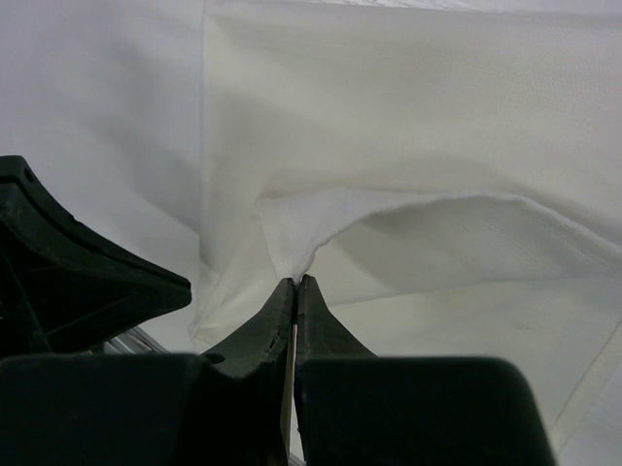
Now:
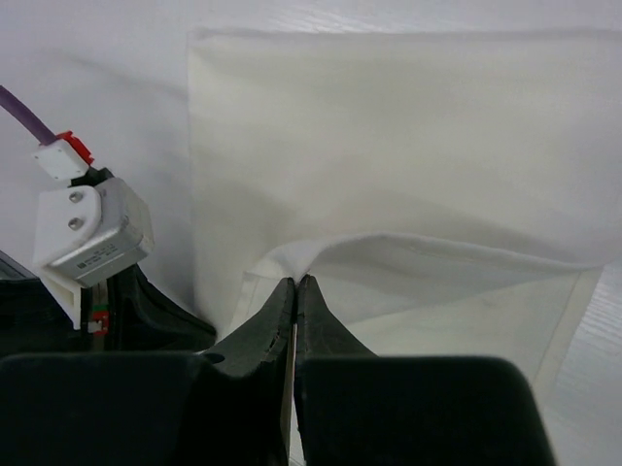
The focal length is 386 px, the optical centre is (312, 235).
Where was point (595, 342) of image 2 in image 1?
out of view
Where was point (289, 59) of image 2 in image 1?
[316, 34]
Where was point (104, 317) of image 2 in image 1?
moved
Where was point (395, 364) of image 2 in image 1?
on the gripper
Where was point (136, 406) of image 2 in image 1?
on the gripper
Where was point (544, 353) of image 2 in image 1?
[577, 385]
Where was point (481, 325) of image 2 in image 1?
[508, 347]
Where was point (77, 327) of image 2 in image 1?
moved
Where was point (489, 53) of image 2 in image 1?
[555, 40]
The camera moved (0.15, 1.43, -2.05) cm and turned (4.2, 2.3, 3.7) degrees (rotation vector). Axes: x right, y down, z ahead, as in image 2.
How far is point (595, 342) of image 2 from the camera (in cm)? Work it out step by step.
In image 1: out of view, so can't triangulate
Estimated depth: about 19.3 cm
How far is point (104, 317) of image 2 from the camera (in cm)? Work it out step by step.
In image 1: it moved, so can't triangulate
Estimated depth: about 21.8 cm
